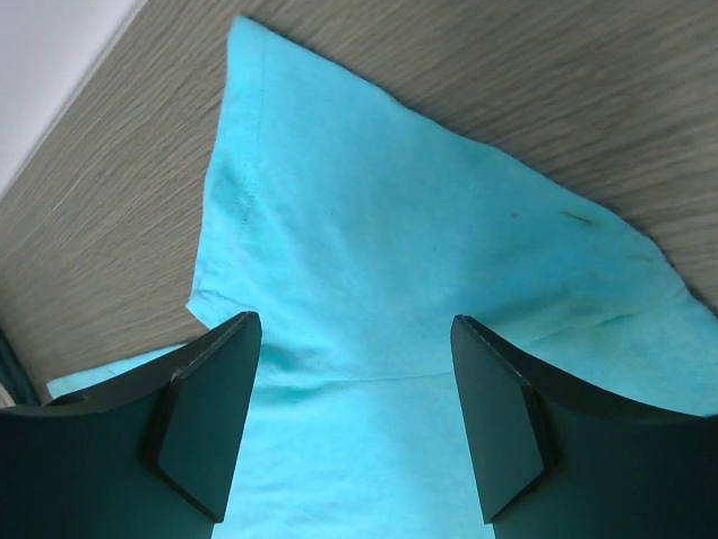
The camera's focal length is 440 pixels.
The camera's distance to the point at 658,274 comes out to 0.12 m.
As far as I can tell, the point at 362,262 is 0.19 m from the camera.
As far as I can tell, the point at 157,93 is 0.23 m from the camera.
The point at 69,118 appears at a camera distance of 0.29 m.
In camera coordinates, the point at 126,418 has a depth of 0.07 m.
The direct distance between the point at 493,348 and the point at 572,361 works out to 0.06 m.
